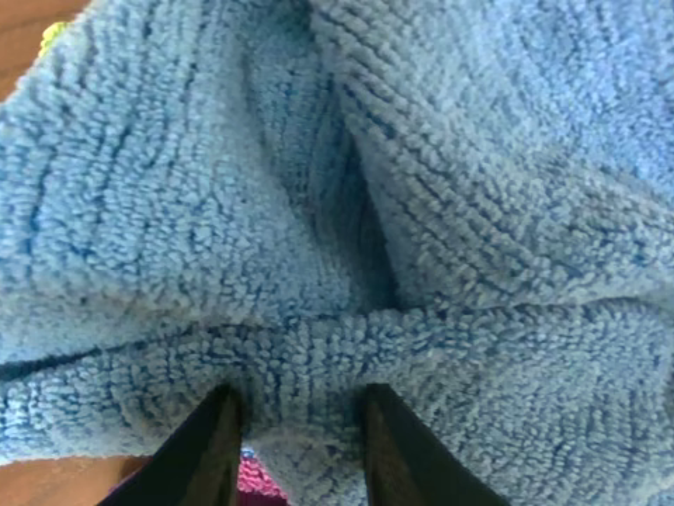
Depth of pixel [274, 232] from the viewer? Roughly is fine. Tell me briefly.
The distance between the lens and pixel [274, 232] is 9 cm.
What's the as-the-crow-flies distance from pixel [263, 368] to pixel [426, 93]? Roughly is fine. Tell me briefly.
The real-world distance between pixel [263, 368] and pixel [426, 93] is approximately 6 cm.
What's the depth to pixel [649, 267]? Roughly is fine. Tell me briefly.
The estimated depth of pixel [649, 267] from the camera is 9 cm.
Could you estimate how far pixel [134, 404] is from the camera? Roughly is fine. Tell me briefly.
The range from the camera to pixel [134, 404] is 9 cm.
